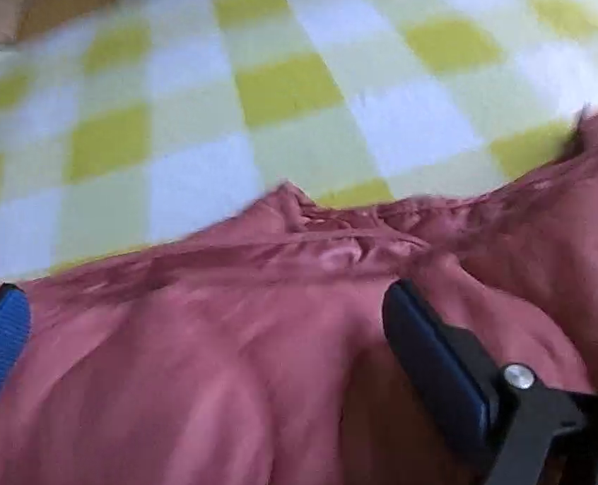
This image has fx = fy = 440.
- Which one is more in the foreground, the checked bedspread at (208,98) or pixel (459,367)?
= pixel (459,367)
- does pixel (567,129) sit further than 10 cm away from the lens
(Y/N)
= Y
